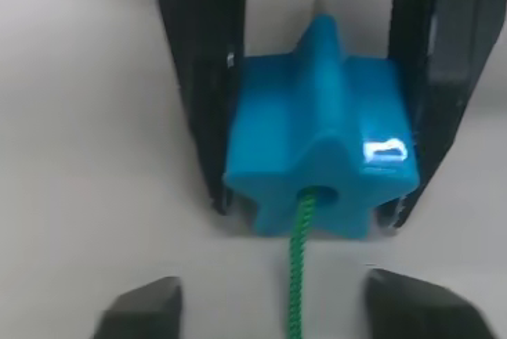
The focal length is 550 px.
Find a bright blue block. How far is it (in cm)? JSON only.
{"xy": [319, 122], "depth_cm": 8.3}
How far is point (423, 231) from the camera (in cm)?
10.7
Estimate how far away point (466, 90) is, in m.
0.09
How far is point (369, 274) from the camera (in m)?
0.10
